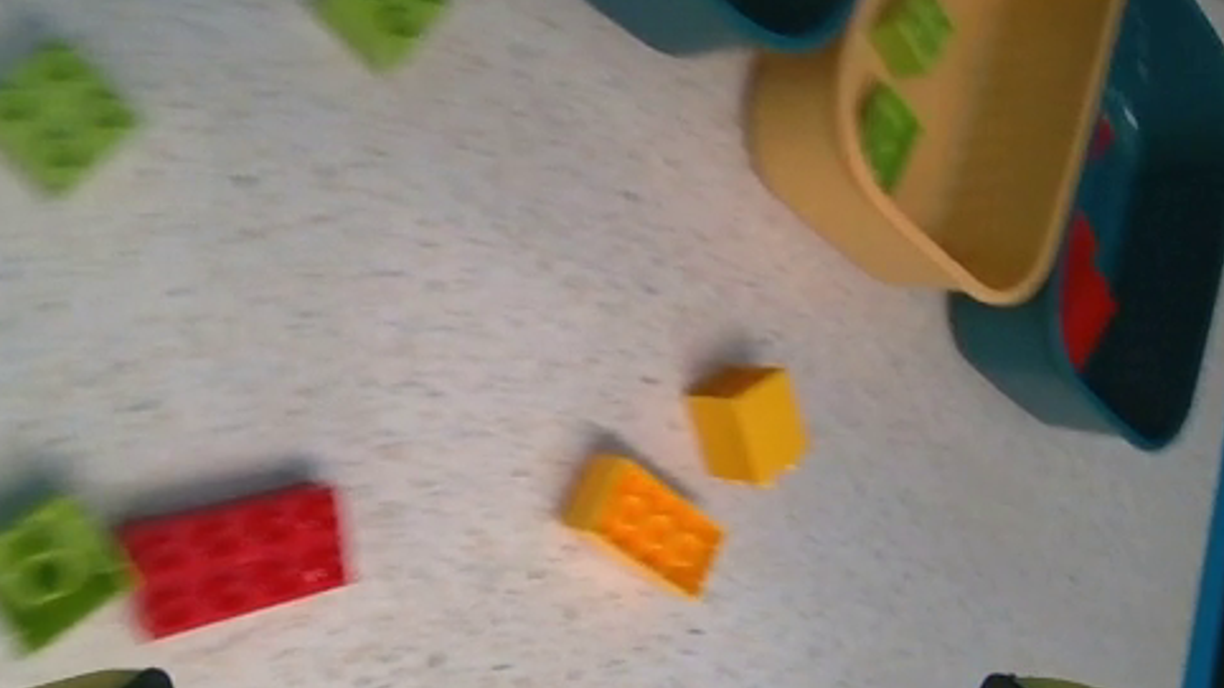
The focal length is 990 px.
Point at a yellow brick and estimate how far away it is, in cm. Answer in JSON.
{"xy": [745, 407], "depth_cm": 39.2}
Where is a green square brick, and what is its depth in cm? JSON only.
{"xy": [384, 6], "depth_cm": 31.2}
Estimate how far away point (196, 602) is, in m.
0.282
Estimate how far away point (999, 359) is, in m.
0.505
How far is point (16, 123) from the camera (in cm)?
25.2
